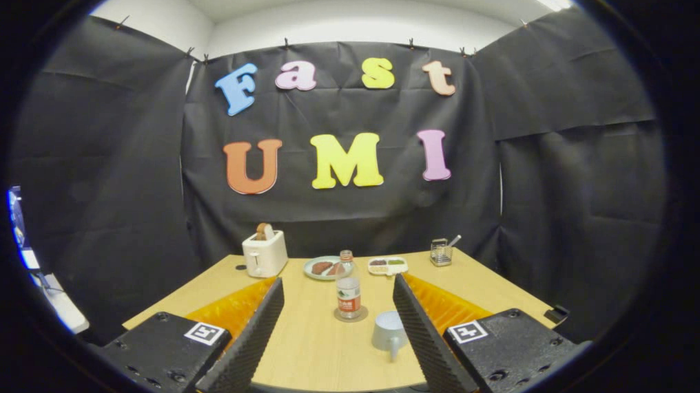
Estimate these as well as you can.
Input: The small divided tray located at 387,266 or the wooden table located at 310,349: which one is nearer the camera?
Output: Looks like the wooden table.
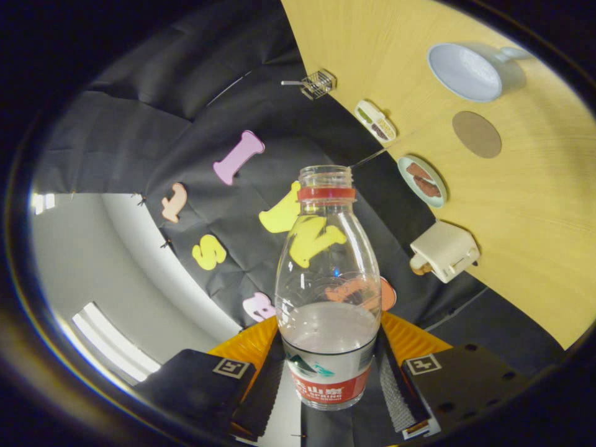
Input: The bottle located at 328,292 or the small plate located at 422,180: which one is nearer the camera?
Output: Looks like the bottle.
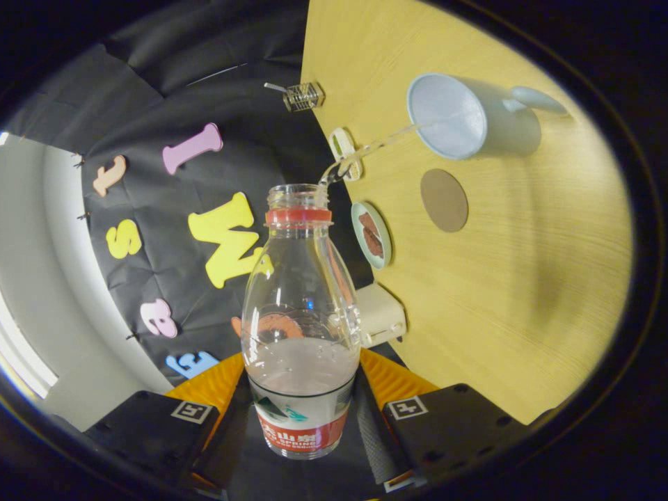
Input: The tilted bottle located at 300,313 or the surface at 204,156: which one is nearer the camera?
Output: Looks like the tilted bottle located at 300,313.
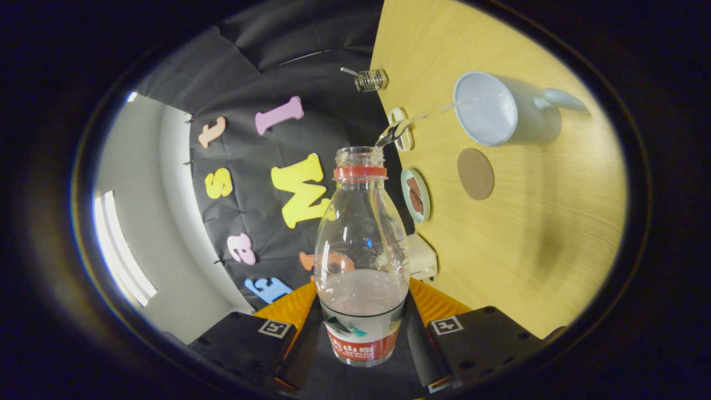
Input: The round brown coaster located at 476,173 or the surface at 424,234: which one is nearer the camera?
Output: Looks like the round brown coaster located at 476,173.
